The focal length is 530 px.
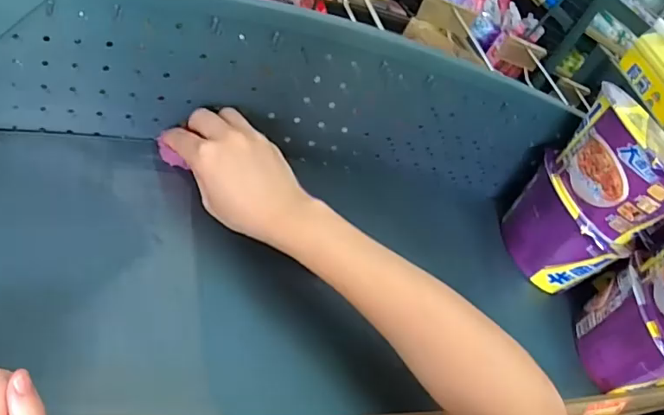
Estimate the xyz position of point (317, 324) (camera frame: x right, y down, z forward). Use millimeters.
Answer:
(-11, 90, 404)

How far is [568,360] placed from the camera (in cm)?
53.1

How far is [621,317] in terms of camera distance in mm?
489

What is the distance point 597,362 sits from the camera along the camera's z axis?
1.724 feet

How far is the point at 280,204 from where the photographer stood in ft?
1.278

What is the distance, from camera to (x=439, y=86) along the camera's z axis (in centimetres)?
48.9

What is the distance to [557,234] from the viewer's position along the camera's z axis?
531mm

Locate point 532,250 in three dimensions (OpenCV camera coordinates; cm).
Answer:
(22.4, 3.7, 56.0)

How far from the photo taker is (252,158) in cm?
39.7

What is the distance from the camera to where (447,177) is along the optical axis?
23.29 inches

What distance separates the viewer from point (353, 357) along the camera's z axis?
0.403m
